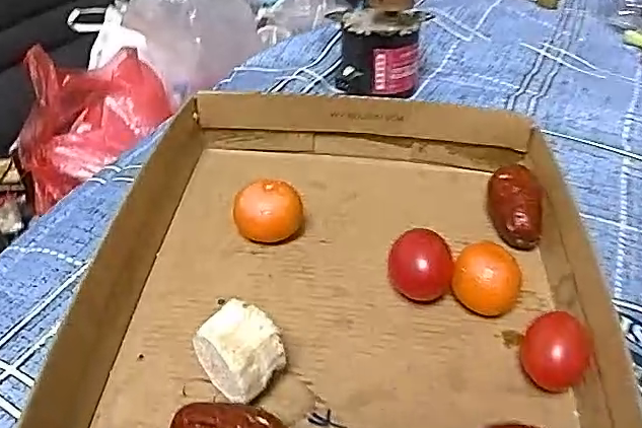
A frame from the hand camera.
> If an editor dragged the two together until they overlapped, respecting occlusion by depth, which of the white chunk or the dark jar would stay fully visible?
the white chunk
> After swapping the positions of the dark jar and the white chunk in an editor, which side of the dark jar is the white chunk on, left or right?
right
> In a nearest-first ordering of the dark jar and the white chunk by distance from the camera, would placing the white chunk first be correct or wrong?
correct
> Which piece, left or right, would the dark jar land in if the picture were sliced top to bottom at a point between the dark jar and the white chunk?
right
